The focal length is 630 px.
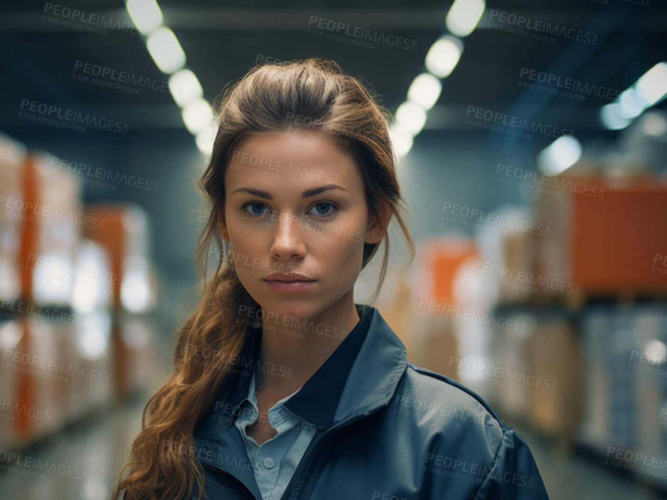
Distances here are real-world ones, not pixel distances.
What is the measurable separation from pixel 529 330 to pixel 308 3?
5336 mm

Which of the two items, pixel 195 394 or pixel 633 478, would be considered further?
pixel 633 478

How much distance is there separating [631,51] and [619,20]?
4.04 feet

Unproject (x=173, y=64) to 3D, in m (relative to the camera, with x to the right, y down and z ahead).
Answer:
(-2.55, -2.95, 9.93)

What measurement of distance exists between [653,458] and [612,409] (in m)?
0.72

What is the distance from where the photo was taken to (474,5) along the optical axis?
839cm

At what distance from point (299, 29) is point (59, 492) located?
277 inches

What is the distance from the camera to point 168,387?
1.52 meters

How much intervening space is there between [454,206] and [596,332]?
9.80 metres

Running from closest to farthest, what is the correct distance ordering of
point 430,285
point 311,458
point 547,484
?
1. point 311,458
2. point 547,484
3. point 430,285

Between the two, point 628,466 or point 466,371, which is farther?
point 466,371

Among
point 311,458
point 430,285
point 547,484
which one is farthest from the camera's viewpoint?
point 430,285

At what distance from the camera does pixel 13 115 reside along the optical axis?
13185mm

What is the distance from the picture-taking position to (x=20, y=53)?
10.2 m

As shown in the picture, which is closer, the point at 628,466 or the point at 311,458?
the point at 311,458

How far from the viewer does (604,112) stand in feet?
42.2

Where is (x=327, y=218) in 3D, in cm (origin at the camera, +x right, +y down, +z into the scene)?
(-1, -6, 128)

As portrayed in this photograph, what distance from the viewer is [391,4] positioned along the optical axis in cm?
868

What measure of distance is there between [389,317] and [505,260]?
5.64ft

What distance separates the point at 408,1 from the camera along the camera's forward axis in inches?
336

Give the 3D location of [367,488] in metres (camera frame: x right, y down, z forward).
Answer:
(0.06, 0.44, 1.17)

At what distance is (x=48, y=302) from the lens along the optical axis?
6796mm

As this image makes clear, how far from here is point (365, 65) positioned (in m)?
11.6
